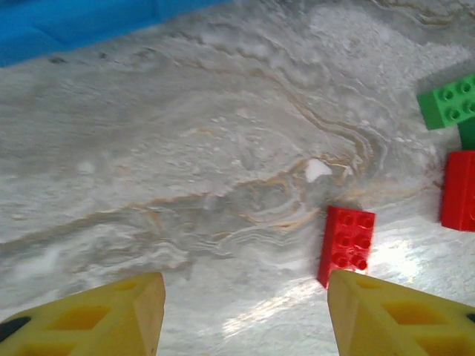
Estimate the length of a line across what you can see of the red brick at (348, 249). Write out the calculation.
True size: about 3.5 cm
Edges: (322, 246), (369, 253)
Size in the image = sqrt((369 - 322)^2 + (253 - 246)^2) = 48 px
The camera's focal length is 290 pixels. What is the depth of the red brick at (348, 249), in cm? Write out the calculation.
Depth = focal length * true size / size in the image = 290 * 3.5 / 48 = 21.1 cm
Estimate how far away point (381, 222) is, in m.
0.24
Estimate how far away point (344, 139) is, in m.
0.24
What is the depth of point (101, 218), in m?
0.22
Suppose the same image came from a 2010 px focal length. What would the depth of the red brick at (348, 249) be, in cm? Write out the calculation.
Depth = focal length * true size / size in the image = 2010 * 3.5 / 48 = 146.6 cm
